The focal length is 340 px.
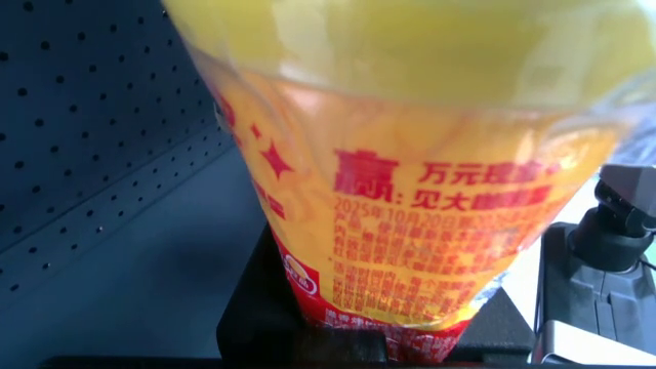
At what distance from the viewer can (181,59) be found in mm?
296

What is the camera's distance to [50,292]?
0.25 m

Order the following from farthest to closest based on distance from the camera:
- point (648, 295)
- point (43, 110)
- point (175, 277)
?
point (648, 295), point (175, 277), point (43, 110)

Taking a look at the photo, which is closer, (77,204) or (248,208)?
(77,204)

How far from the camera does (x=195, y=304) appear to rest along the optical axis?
0.28 meters

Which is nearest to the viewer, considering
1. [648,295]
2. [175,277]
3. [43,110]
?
[43,110]

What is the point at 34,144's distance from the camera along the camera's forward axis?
0.692 ft

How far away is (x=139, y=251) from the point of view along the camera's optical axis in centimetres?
29.6

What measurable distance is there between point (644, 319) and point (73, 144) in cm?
62.0

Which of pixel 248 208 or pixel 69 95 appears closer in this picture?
pixel 69 95

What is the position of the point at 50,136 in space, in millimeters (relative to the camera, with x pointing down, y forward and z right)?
(-34, 218, -182)

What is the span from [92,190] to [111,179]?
0.02 m

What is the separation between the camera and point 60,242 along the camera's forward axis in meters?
0.26

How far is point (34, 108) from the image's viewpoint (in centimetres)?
20.3

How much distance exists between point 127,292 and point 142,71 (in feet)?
0.58

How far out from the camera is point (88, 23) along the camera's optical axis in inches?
8.36

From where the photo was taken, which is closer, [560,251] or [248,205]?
[248,205]

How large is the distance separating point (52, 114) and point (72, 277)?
5.22 inches

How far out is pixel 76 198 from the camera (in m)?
0.25

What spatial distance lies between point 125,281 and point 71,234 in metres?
0.06

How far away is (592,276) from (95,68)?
0.61 meters

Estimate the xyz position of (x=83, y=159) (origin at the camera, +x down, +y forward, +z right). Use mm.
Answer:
(-21, 245, -180)

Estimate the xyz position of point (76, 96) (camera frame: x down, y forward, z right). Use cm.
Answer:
(-6.2, 22.4, -16.9)
